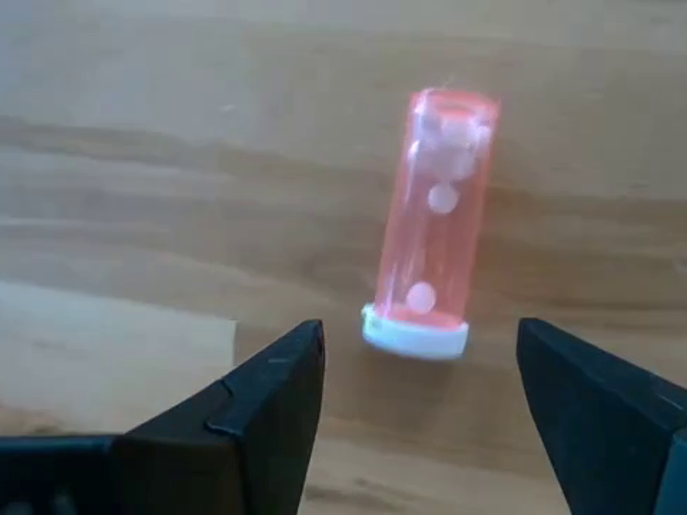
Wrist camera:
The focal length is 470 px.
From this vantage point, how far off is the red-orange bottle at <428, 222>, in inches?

5.0 in

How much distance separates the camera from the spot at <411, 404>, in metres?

0.137 m

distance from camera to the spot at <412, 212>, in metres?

0.128 m

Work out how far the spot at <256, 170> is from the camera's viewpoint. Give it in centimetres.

13.9 cm

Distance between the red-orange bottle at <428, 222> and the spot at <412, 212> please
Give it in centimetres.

0.5 cm

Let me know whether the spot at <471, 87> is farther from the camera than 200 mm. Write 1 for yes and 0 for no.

0

